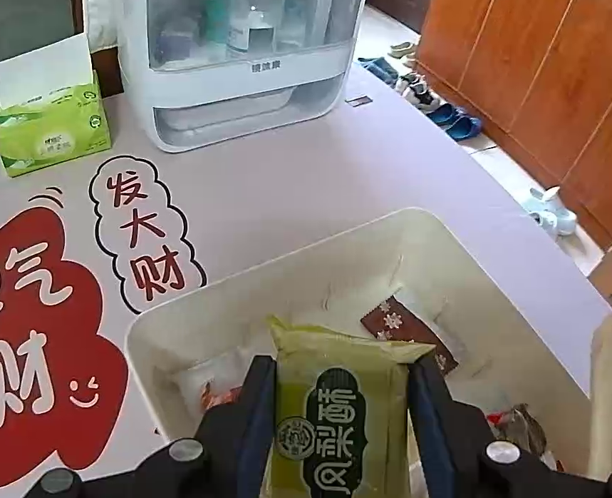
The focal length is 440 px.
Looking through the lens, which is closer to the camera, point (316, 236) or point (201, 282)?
point (201, 282)

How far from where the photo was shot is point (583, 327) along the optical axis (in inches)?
15.18

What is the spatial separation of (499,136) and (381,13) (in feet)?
4.837

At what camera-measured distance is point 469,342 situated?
1.084 feet

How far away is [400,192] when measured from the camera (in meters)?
0.468

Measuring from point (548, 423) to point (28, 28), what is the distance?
0.689m

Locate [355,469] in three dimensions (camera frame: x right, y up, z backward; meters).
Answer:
(0.012, -0.055, -0.100)

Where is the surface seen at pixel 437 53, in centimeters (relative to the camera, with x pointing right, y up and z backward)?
(63.4, 96.5, -193.8)

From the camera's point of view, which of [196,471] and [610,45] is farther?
[610,45]

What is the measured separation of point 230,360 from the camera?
31.6 cm

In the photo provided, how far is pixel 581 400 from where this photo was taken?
242 mm

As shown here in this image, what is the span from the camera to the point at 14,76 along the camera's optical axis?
381mm

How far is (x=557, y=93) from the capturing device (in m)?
1.478

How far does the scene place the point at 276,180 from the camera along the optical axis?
45.6 cm

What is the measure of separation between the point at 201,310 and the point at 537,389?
0.244 meters

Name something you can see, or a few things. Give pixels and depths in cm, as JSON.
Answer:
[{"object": "white bin", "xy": [196, 317], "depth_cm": 27.2}, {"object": "dark red packet", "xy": [408, 327], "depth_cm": 34.5}, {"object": "green pineapple-cake packet", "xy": [340, 439], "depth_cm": 10.3}]

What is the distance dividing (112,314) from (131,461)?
122 millimetres

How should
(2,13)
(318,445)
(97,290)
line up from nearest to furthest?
(318,445) → (97,290) → (2,13)
